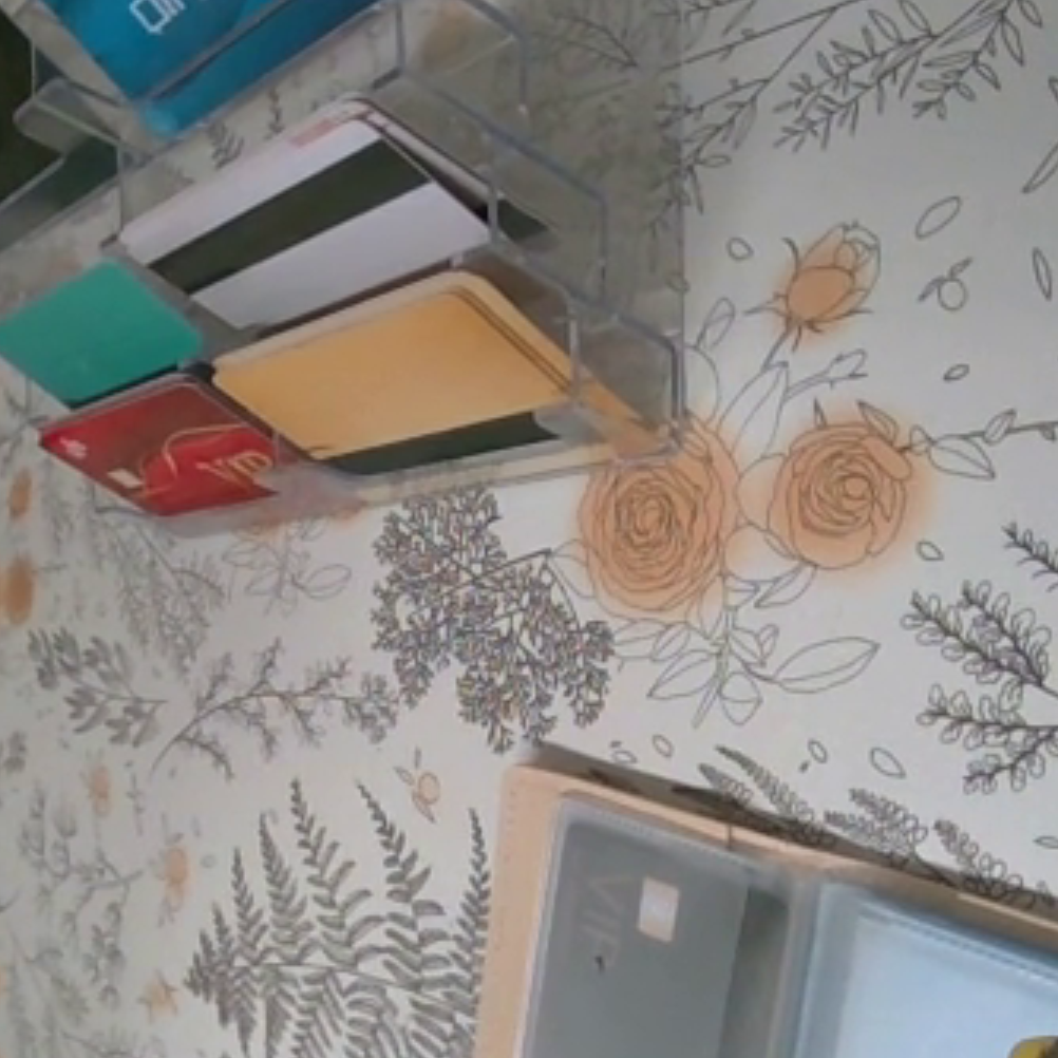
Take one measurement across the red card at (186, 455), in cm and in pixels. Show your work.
True size ≈ 4.9 cm
Endpoints: (101, 403), (258, 499)
Size in pixels = √((258 − 101)² + (499 − 403)²) = 184 px
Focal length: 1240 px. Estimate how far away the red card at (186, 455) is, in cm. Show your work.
Distance from the camera = focal length × true size ÷ size in pixels = 1240 × 4.9 ÷ 184 = 33.0 cm
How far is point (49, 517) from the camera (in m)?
0.479
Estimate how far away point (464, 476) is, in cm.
29.7
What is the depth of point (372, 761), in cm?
32.1
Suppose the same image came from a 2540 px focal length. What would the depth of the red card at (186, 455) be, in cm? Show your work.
Distance from the camera = focal length × true size ÷ size in pixels = 2540 × 4.9 ÷ 184 = 67.6 cm
